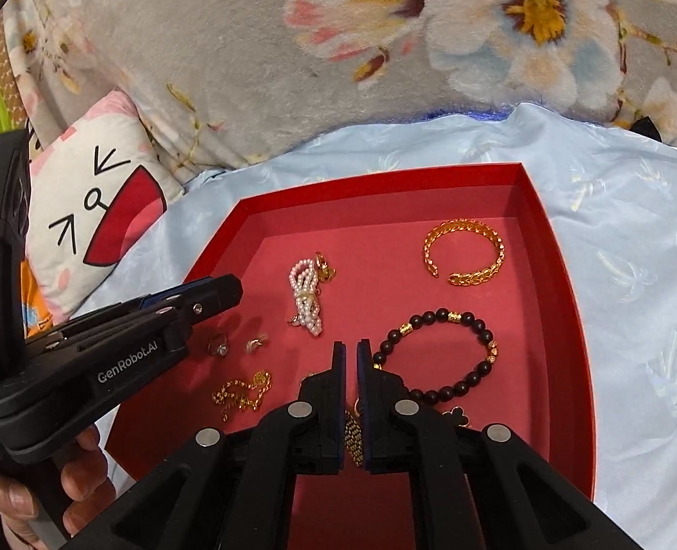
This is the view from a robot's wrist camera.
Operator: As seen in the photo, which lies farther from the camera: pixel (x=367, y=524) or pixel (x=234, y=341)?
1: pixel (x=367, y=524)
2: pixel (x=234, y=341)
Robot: 2
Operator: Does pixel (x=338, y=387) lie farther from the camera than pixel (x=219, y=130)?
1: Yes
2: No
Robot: 2
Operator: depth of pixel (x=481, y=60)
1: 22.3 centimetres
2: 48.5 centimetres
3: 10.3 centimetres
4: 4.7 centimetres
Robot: 1
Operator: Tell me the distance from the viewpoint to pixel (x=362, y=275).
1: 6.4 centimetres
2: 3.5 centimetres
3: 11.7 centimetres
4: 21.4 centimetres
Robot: 4
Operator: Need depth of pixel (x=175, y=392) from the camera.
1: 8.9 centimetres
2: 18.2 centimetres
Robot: 2
